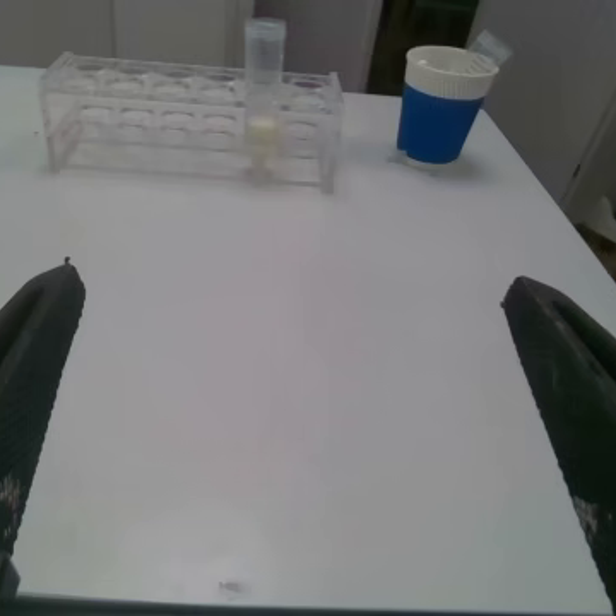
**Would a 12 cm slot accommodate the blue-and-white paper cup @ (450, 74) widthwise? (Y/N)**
Y

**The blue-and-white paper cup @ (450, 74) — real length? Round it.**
Probably 10 cm.

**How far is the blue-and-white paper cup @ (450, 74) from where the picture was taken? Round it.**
45 cm.

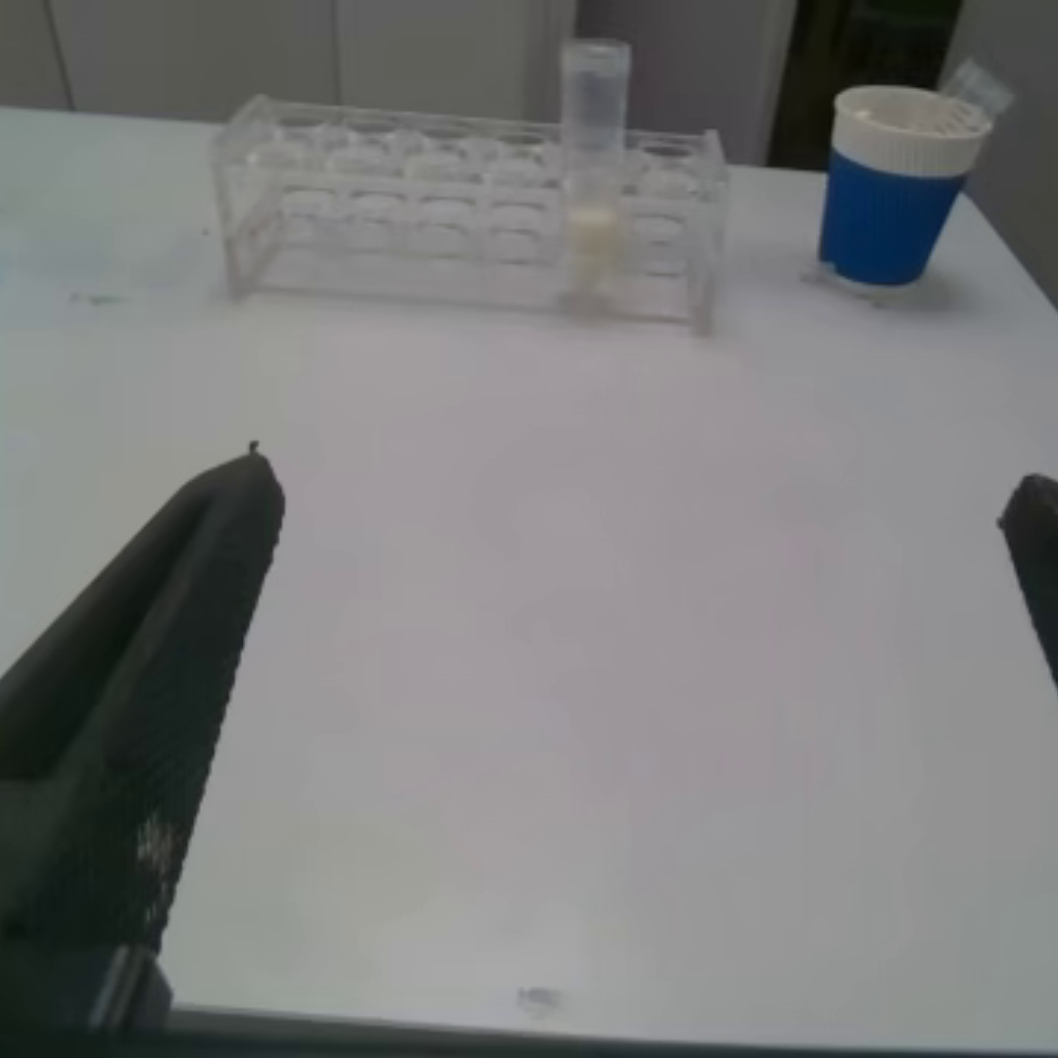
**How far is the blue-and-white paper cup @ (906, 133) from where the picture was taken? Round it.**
45 cm.

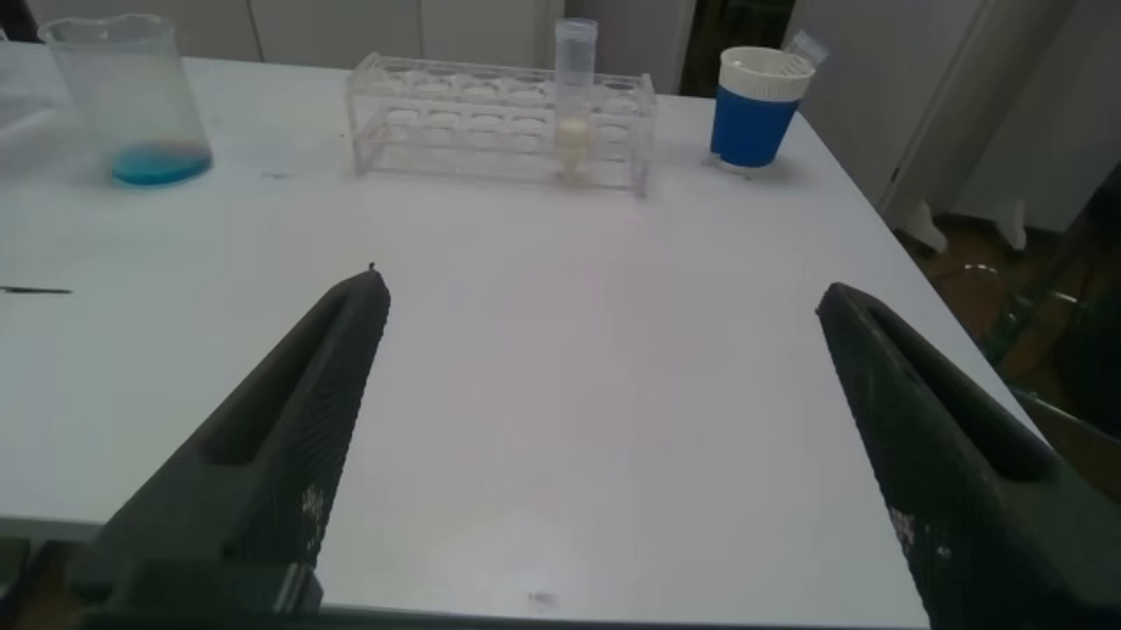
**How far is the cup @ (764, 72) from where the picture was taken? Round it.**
49 cm.

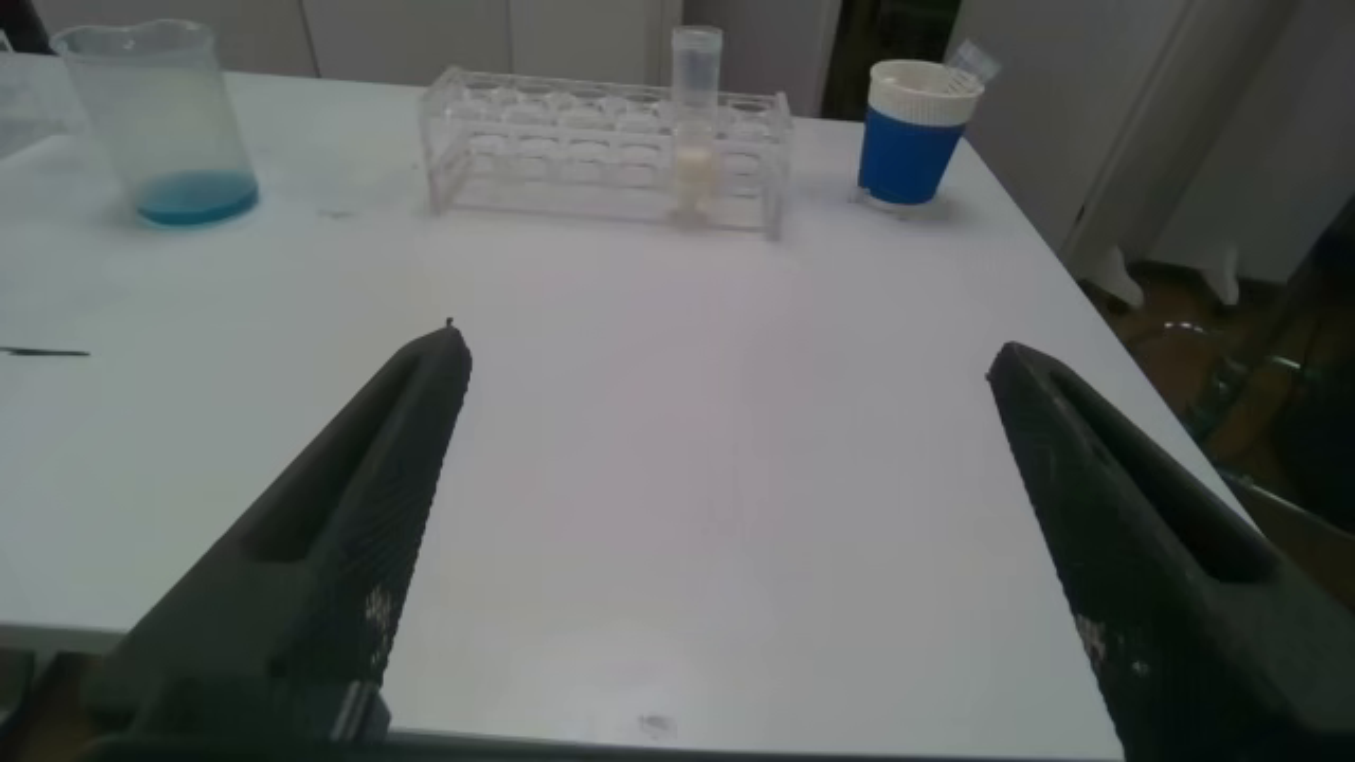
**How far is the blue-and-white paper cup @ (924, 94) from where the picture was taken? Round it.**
45 cm.

